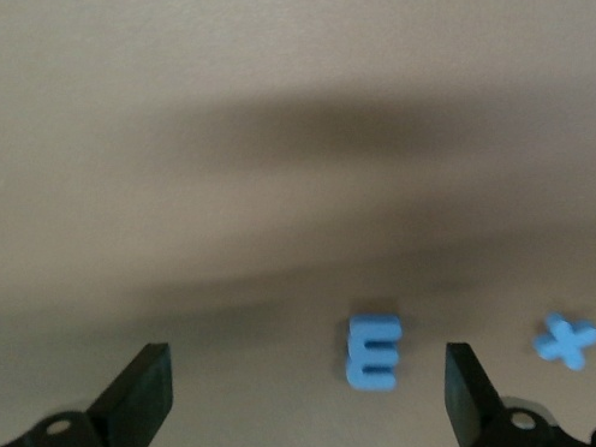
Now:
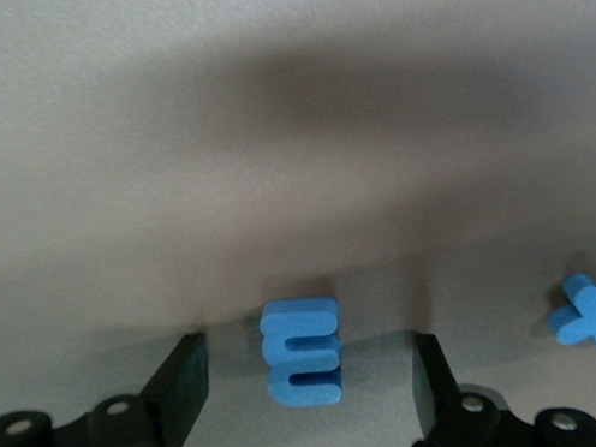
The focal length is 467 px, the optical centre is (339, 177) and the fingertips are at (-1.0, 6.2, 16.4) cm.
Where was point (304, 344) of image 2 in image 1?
[377, 346]
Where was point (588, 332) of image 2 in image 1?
[560, 352]
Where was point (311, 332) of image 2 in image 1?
[384, 338]
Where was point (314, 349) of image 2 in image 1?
[383, 350]
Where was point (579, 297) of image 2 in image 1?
[556, 328]
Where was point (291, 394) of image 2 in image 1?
[361, 380]
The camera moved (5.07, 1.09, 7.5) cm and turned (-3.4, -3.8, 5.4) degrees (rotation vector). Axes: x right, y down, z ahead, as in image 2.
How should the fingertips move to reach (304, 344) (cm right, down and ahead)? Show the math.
Same point in image 1: (377, 346)
Lens distortion: small
Corrected for the turn = (377, 346) rotated by (3.4, 3.8, -5.4) degrees = (422, 311)
Parallax in x = 422 − 304 = 118 px
Pixels from centre = 422 − 339 = 83 px
Depth = (focal length × move right − pixels from centre × move ahead) ÷ parallax = (467 × 5.07 − 83 × 7.5) ÷ 118 = (2367.69 − 622.5) ÷ 118 = 1745.19 ÷ 118 = 14.8 cm
Right of the camera = (x − centre x) × depth ÷ focal length = (304 − 339) × 14.8 ÷ 467 = -1.1 cm
Down from the camera = (y − centre y) × depth ÷ focal length = (344 − 177) × 14.8 ÷ 467 = 5.3 cm
From the fingertips = (right, down, depth) − fingertips = (-1.1, 5.3, 14.8) − (-1.0, 6.2, 16.4) = (-0.1, -0.9, -1.6) cm
Is that point where the fingertips would close? maybe
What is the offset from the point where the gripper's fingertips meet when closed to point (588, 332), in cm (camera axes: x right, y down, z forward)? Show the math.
Same point in image 1: (560, 352)
Lens distortion: small
Corrected for the turn = (560, 352) rotated by (3.4, 3.8, -5.4) degrees = (609, 303)
Parallax in y = 303 − 332 = -29 px
Pixels from centre = 303 − 177 = 126 px
Depth = (focal length × move down − pixels from centre × move ahead) ÷ parallax = (467 × 1.09 − 126 × 7.5) ÷ (-29) = (509.03 − 945) ÷ (-29) = -435.97 ÷ (-29) = 15.0 cm
Right of the camera = (x − centre x) × depth ÷ focal length = (588 − 339) × 15.0 ÷ 467 = 8.0 cm
Down from the camera = (y − centre y) × depth ÷ focal length = (332 − 177) × 15.0 ÷ 467 = 5.0 cm
From the fingertips = (right, down, depth) − fingertips = (8.0, 5.0, 15.0) − (-1.0, 6.2, 16.4) = (9.0, -1.2, -1.4) cm
Is that point where the fingertips would close? no
